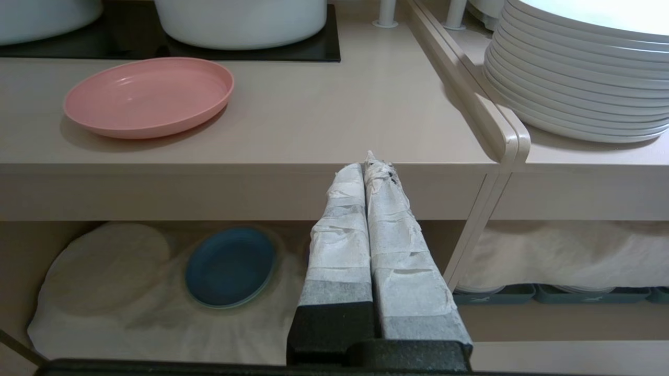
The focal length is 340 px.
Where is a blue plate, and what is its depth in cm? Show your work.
Position in the image: (230, 267)
Edge pixels: (204, 305), (256, 228)
Size in pixels = sqrt((256 - 204)**2 + (305 - 228)**2) = 93 px
Actual size ~ 19.0 cm
Distance from the camera = focal length * actual size / size in pixels = 340 * 19.0 / 93 = 69.5 cm
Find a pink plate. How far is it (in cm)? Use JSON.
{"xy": [149, 96], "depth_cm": 43.7}
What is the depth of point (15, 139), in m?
0.362
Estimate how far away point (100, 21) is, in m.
0.634
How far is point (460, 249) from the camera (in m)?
0.479
